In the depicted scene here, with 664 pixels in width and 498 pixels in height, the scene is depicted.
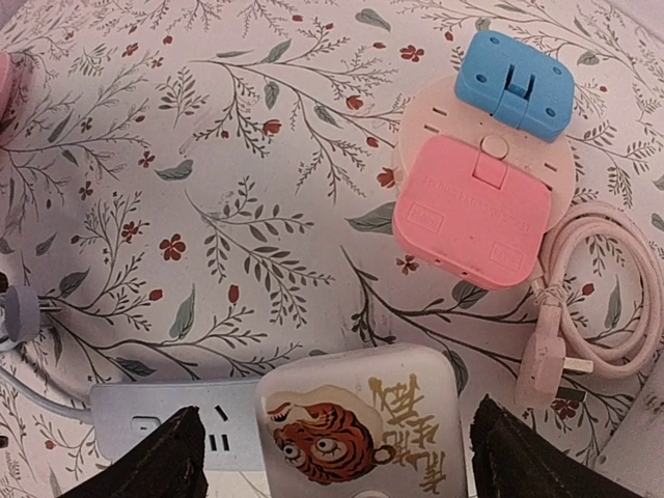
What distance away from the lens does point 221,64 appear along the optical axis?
22.4cm

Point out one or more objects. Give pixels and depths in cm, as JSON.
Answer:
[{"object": "plug", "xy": [541, 365], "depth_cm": 13.0}]

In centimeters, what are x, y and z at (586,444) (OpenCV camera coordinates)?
(14.7, 11.5, 14.6)

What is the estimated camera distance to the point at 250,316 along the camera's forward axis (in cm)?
17.9

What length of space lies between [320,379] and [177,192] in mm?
160

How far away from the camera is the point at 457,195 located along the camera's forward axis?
0.14 meters

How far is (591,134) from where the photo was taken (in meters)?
0.19

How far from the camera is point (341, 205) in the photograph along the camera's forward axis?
0.626ft

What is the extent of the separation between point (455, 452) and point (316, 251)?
12.5 cm

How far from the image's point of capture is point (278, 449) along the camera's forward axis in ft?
0.28

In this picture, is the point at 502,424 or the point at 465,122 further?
the point at 465,122

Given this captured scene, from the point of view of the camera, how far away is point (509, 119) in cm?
15.8

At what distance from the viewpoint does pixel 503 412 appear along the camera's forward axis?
8.0 centimetres

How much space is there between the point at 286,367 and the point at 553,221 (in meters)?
0.14

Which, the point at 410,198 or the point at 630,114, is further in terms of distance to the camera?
the point at 630,114

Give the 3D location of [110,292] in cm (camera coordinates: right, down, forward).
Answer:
(-13.8, 2.8, 18.8)

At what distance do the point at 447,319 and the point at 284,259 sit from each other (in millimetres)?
90

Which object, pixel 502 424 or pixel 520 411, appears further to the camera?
pixel 520 411
